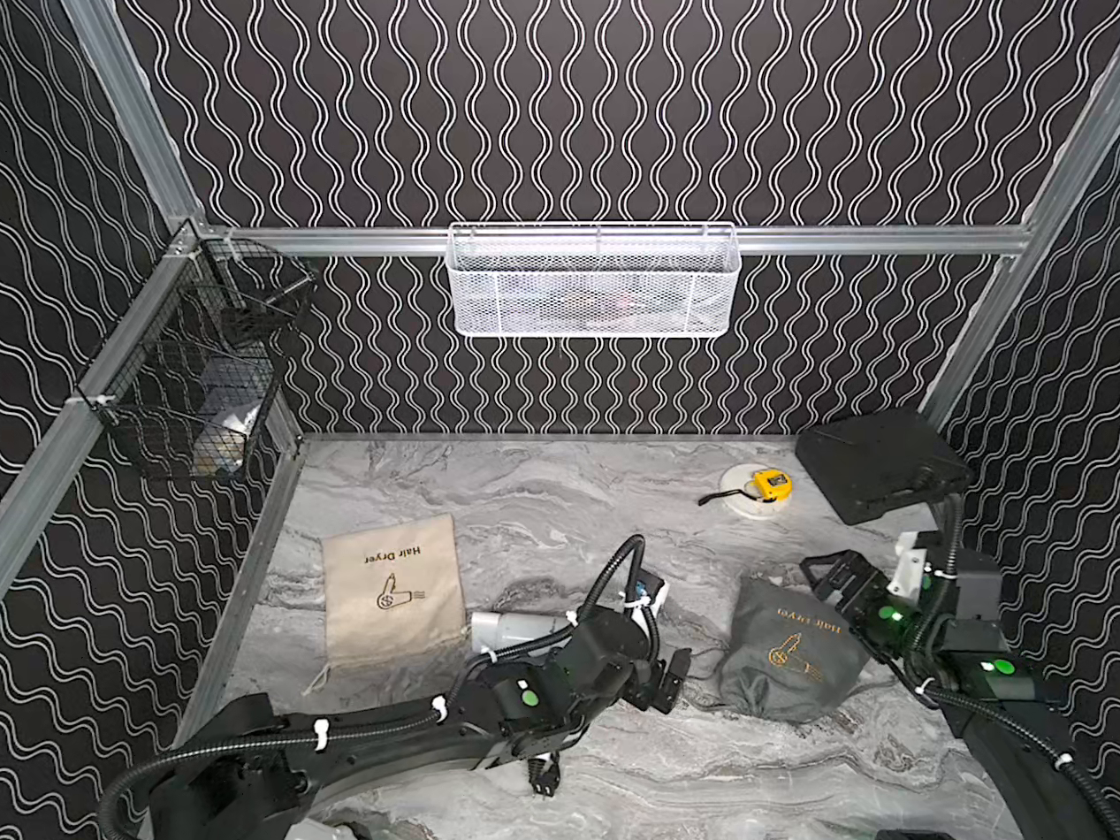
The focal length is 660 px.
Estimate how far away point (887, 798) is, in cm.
83.6
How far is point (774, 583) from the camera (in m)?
1.03
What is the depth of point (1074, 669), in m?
0.87
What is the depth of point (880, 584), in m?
0.71
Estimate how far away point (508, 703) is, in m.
0.58
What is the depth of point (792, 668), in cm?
86.9
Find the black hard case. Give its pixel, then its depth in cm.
(857, 465), 113.2 cm
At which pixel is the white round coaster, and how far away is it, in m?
(739, 477), 1.168 m
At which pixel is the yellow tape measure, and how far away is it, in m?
(774, 484), 1.126 m
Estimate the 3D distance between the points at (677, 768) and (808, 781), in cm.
16.9
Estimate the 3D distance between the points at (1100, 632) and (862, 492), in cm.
36.5
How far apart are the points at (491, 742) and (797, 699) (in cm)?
46.5
